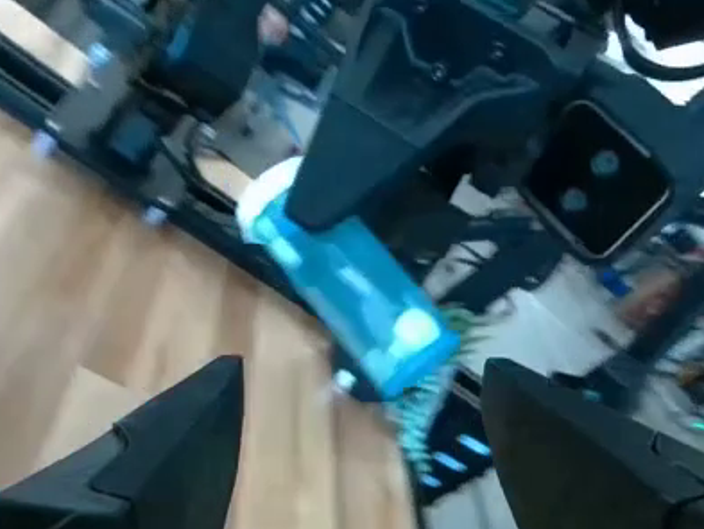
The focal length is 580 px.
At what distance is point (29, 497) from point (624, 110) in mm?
185

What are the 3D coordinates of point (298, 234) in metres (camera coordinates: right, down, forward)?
(-0.015, -0.008, 0.157)

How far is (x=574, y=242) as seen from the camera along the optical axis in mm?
192

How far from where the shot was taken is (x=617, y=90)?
0.184 m

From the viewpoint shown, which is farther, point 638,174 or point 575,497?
point 638,174

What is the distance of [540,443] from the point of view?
0.281 feet

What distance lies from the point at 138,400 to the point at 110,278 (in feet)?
0.340

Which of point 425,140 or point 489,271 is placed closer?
point 425,140

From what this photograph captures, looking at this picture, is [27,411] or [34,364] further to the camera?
[34,364]

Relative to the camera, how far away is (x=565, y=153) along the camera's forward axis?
18.9cm

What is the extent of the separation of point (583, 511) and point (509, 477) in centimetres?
2.0

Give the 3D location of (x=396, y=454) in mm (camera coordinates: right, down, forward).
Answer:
(42, 181, 550)

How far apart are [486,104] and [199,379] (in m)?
0.115

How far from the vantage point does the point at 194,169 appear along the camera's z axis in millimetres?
546

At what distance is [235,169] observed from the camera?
690 millimetres

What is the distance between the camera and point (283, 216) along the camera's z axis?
157 millimetres

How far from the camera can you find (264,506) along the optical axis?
0.391 meters
